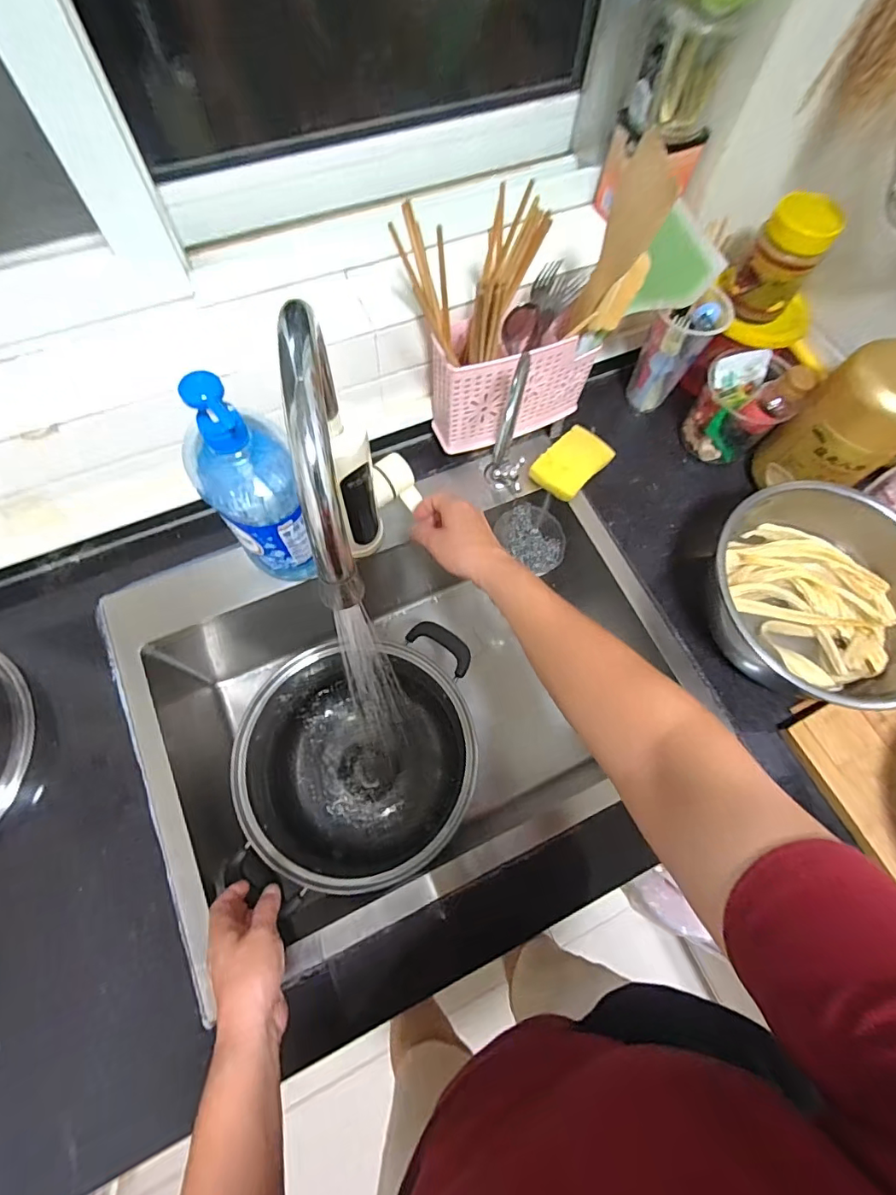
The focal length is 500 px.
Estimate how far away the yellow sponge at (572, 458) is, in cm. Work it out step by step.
Edges: (543, 489), (597, 436)
Physical size ≈ 9.9 cm
Size in pixels = √((597 - 543)² + (489 - 436)²) = 76 px
Depth = focal length · physical size / size in pixels = 500 · 9.9 / 76 = 65.1 cm
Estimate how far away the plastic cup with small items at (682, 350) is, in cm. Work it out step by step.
Edges: (721, 290), (626, 400)
Physical size ≈ 18.7 cm
Size in pixels = √((721 - 626)² + (400 - 290)²) = 145 px
Depth = focal length · physical size / size in pixels = 500 · 18.7 / 145 = 64.5 cm
